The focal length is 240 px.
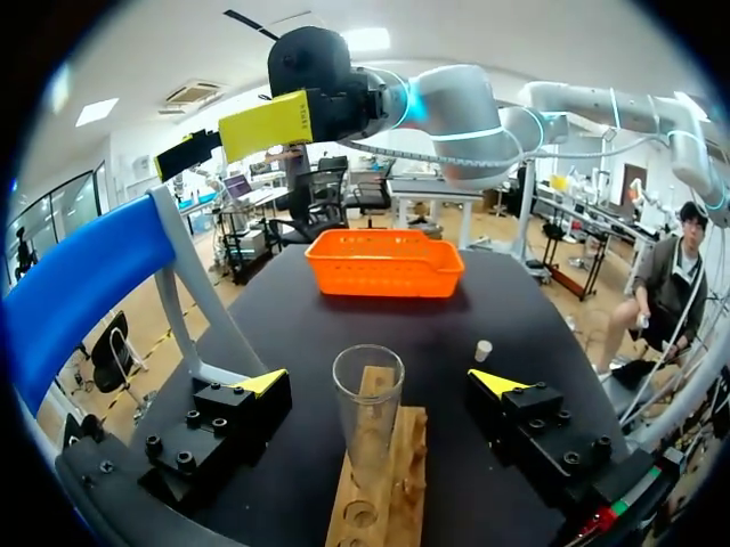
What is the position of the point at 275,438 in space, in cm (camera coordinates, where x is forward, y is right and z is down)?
(22.2, -11.7, 17.7)

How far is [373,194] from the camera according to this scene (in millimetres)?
2703

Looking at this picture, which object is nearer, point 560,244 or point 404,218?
point 404,218

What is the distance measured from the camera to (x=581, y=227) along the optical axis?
10.300 feet

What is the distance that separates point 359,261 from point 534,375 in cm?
34.0

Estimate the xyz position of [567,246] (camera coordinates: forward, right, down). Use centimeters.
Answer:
(291.4, 300.6, -60.7)

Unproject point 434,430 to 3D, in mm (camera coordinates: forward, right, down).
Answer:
(236, 66, 166)

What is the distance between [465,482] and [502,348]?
0.732 ft

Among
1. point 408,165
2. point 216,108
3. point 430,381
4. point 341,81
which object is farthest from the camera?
point 408,165

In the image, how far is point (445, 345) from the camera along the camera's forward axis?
1.163 ft

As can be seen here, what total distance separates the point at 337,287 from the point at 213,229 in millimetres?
4583

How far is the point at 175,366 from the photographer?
1135 mm

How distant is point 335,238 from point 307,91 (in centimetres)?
47.1

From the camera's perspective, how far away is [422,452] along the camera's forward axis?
154 mm

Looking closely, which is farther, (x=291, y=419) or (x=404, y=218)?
(x=404, y=218)

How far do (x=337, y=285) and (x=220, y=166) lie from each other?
3097 mm

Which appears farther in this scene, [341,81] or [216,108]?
[216,108]

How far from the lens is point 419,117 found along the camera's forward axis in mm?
263

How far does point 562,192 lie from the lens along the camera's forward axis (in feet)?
10.463

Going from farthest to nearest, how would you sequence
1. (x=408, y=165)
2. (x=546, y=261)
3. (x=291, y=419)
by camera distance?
(x=408, y=165), (x=546, y=261), (x=291, y=419)

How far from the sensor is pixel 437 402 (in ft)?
0.883

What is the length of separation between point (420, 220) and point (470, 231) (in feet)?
3.295

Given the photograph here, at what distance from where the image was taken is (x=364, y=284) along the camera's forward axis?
0.448 m
